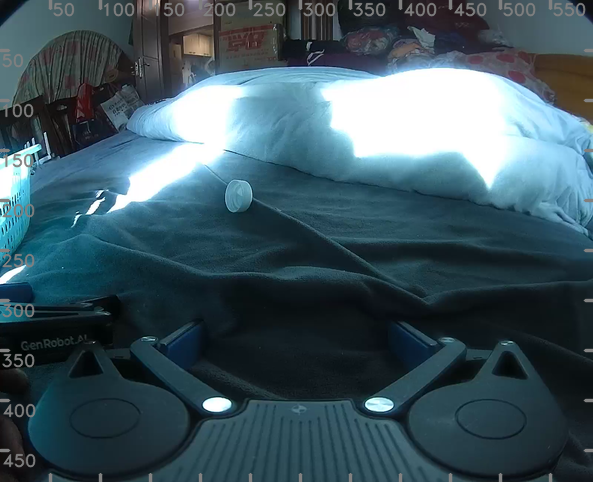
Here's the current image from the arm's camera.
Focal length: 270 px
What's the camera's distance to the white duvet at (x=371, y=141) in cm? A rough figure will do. 34 cm
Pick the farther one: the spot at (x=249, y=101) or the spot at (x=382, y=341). The spot at (x=249, y=101)
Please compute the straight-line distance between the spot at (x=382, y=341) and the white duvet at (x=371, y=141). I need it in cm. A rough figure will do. 29 cm
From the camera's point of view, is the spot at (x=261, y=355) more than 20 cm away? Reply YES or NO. NO
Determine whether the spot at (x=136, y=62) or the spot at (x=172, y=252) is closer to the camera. The spot at (x=172, y=252)
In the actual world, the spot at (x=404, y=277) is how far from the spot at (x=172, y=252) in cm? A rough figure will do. 18 cm
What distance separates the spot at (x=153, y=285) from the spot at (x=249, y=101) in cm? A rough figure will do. 42 cm
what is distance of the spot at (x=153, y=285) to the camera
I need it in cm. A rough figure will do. 17 cm
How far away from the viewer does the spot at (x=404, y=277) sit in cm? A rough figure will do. 18 cm
